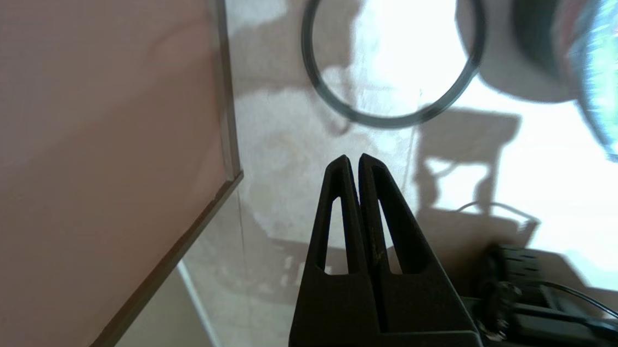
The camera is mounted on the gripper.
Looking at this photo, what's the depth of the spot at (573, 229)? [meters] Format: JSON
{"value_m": 0.598}
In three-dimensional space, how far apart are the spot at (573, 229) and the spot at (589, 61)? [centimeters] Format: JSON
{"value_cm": 47.5}
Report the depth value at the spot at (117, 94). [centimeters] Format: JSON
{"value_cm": 35.2}
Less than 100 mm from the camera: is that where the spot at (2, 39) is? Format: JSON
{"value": false}
